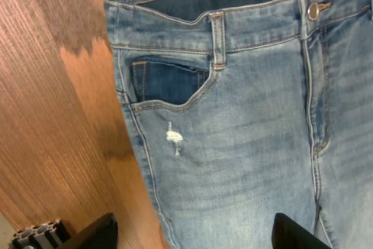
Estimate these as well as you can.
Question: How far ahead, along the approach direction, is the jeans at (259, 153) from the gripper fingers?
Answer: 8.0 in

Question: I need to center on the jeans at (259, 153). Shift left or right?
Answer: right

